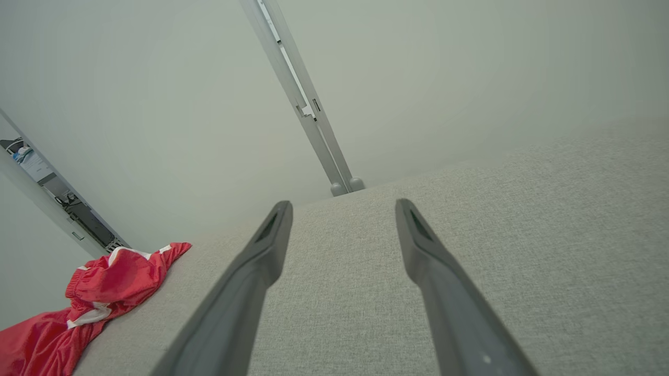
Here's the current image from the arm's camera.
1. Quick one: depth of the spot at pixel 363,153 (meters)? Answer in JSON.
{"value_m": 0.772}
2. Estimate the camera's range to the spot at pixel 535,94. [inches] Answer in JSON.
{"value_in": 24.3}
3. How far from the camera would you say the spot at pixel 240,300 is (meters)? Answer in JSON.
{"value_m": 0.068}
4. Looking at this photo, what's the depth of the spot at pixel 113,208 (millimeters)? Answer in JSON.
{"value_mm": 1032}
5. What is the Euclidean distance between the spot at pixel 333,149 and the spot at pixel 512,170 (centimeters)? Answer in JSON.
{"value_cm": 51.0}
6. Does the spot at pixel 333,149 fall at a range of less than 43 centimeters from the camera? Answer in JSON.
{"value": false}
